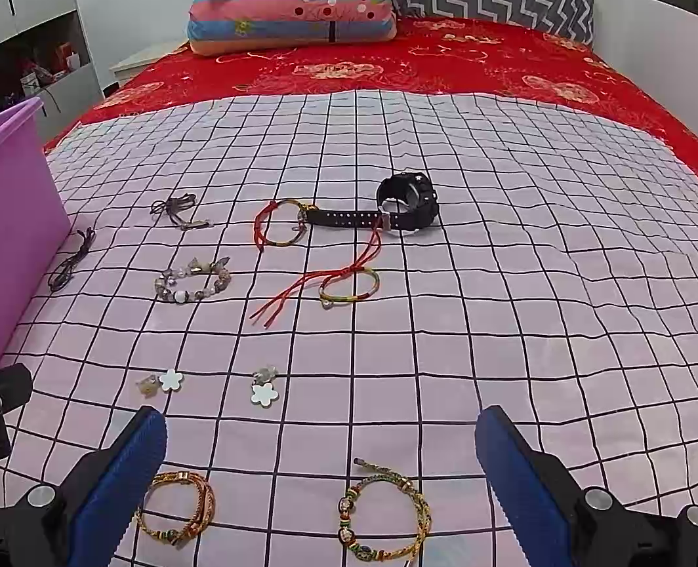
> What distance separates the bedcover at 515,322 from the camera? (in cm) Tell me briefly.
The estimated depth of the bedcover at 515,322 from the camera is 32.6 cm.
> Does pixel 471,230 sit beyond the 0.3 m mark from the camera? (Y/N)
Y
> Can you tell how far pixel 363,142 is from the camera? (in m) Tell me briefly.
The camera sees pixel 363,142 at a depth of 0.570 m.
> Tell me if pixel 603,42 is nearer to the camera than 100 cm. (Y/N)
N
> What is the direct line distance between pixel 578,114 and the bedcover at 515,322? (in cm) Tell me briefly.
Taking depth into account, pixel 578,114 and the bedcover at 515,322 are 65.9 cm apart.
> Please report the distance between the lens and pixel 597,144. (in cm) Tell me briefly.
The distance from the camera to pixel 597,144 is 60.9 cm.
